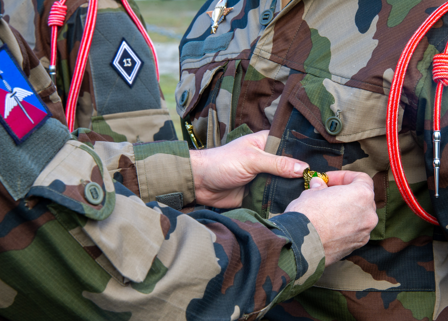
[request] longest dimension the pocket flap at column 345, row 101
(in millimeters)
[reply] around 174 mm
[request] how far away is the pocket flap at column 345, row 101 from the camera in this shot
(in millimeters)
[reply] around 803 mm
